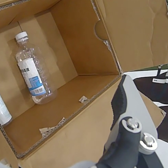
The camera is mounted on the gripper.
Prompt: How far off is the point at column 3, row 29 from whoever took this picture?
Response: 0.37 m

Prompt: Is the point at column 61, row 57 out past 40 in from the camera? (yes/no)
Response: No

